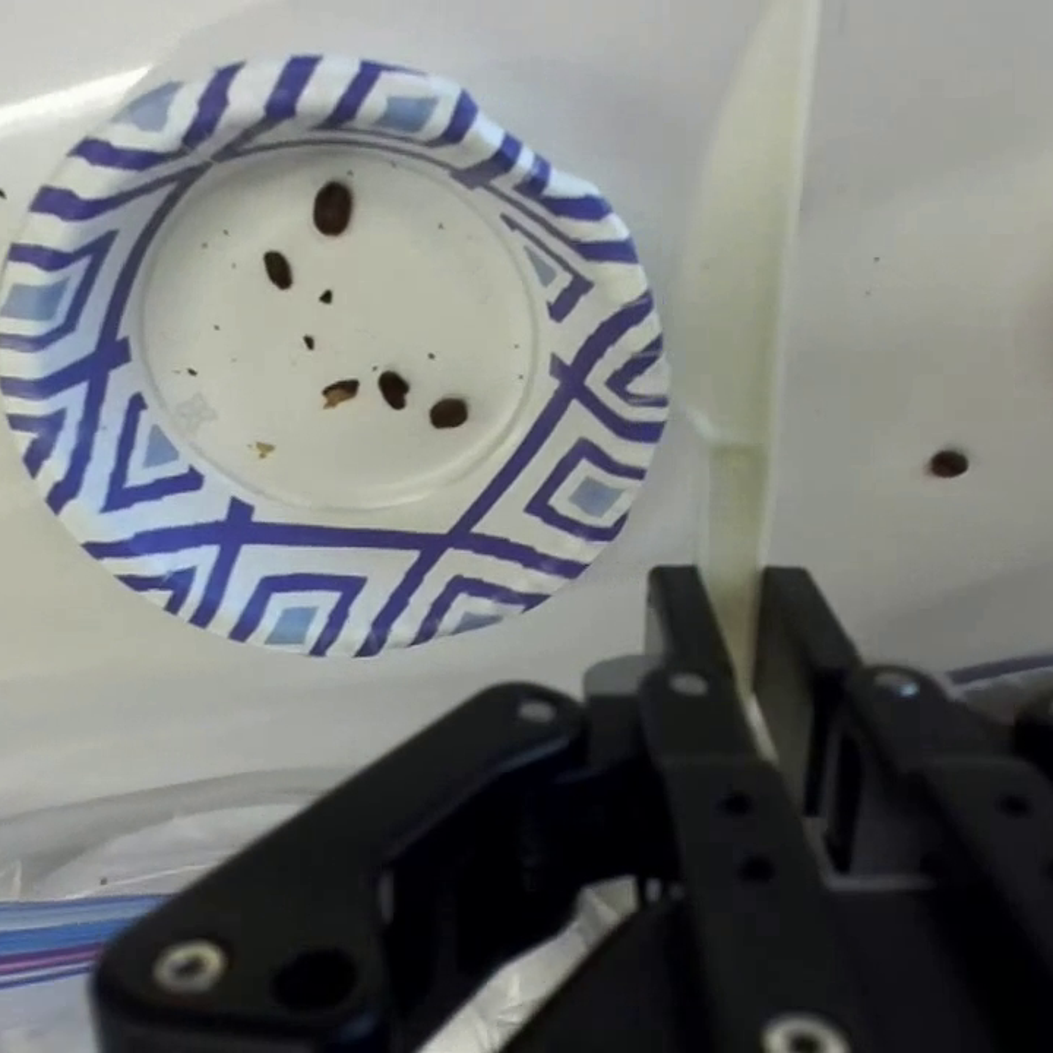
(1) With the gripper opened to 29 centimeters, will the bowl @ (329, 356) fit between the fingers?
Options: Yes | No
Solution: Yes
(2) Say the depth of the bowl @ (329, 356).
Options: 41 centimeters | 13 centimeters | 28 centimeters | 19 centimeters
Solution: 28 centimeters
